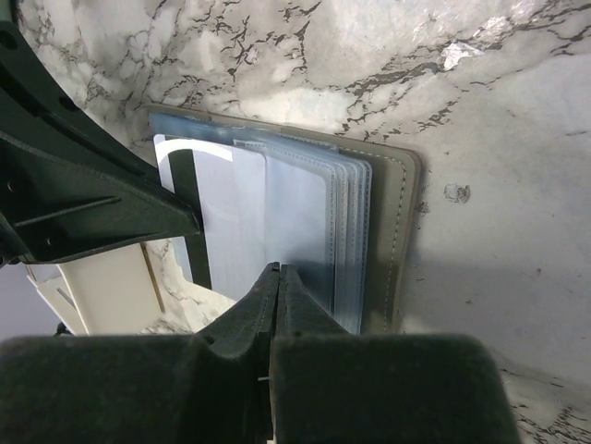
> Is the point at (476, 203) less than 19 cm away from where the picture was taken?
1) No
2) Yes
2
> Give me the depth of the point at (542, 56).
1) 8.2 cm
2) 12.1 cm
1
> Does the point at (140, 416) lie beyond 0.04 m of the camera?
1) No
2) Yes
1
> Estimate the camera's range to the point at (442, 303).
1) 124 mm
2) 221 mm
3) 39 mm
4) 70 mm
1
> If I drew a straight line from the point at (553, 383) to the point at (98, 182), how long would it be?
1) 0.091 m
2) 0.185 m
2
